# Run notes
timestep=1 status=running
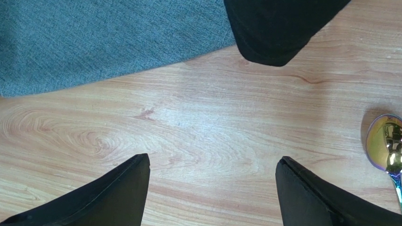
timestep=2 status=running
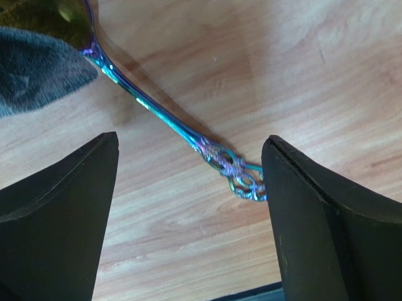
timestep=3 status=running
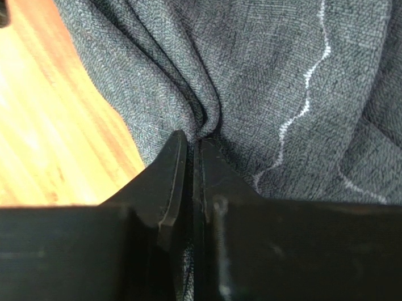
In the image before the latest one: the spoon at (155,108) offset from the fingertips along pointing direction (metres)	0.011
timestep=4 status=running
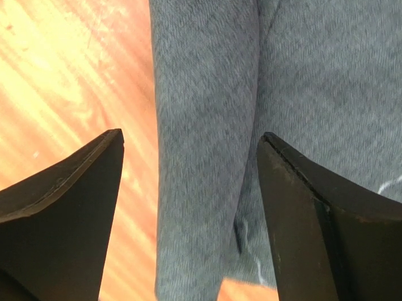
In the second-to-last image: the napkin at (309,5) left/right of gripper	right
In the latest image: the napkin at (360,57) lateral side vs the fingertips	right
